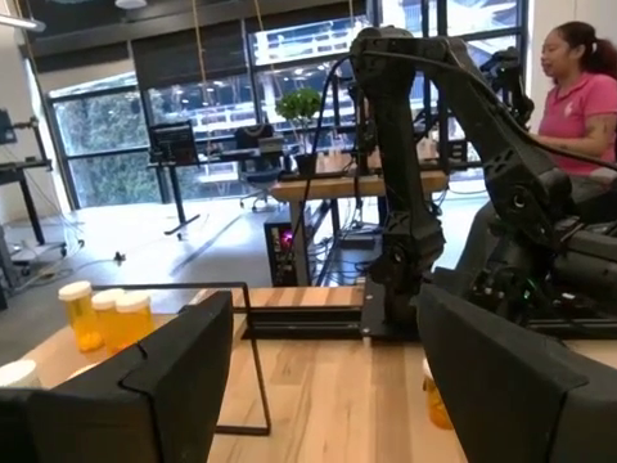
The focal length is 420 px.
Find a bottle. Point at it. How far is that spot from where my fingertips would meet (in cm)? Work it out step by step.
Where the fingertips would meet: at (324, 308), depth ≈ 11.0 cm
Bottle: at (73, 293), depth ≈ 36.4 cm
Forward = object depth − fingertip depth = 36.4 − 11.0 = 25.4 cm
Right of the fingertips ≈ -19.6 cm
Down from the fingertips ≈ 3.2 cm
Total distance = √(forward² + right² + down²) = √(25.4² + (-19.6)² + 3.2²) = 32.2 cm
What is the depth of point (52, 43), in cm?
445.8
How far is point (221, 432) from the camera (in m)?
0.466
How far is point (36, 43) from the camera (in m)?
4.476
